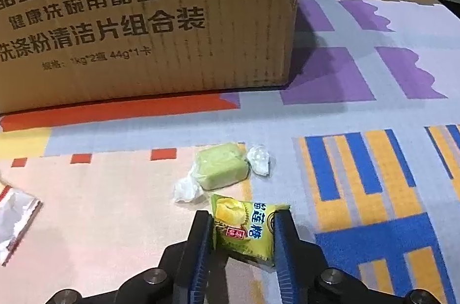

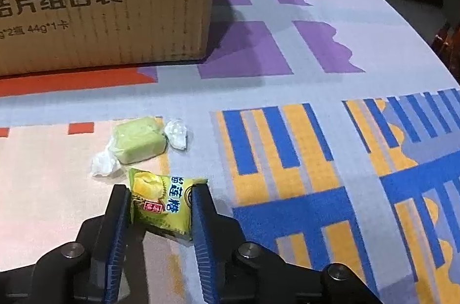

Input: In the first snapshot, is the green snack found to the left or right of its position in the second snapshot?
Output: right
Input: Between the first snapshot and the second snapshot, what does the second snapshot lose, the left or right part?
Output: left
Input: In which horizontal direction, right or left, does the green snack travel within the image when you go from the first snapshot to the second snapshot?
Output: left
